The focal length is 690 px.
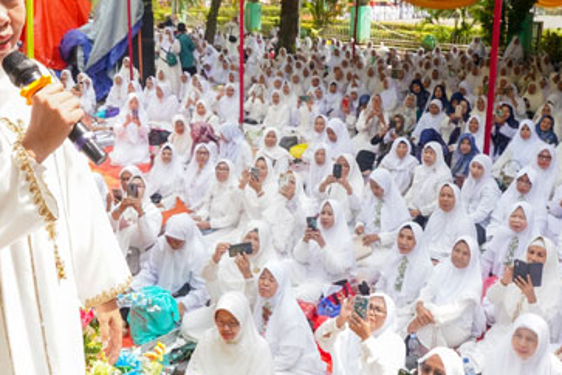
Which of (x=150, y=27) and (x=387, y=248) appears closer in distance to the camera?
(x=387, y=248)

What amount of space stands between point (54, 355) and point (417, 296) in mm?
3979

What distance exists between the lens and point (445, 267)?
4.88 meters

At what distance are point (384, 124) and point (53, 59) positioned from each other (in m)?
8.28

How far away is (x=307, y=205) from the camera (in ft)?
22.5

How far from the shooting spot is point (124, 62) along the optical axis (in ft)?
43.5

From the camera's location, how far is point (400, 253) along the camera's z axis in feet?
17.3

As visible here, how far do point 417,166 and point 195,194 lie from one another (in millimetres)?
2503

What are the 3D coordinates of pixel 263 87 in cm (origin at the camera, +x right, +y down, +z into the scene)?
(-30, -187, 1283)

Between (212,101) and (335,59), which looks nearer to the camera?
(212,101)

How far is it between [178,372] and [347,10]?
3009 cm

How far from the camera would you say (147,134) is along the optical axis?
9.71 m

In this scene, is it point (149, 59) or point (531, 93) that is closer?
point (531, 93)

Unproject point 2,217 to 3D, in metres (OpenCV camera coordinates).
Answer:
(-0.44, 0.05, 1.13)

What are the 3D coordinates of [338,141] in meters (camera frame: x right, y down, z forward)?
(0.75, -0.60, 8.90)

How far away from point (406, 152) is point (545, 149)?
1.64 meters

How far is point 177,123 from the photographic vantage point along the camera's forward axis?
8.58 m

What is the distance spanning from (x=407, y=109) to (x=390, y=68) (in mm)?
3336

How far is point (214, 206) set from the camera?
7.01 m

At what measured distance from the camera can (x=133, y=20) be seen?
13036mm

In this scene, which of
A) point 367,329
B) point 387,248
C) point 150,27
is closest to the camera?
point 367,329

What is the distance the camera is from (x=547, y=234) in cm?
621

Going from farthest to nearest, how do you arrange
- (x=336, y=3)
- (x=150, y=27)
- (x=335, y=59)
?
(x=336, y=3), (x=335, y=59), (x=150, y=27)
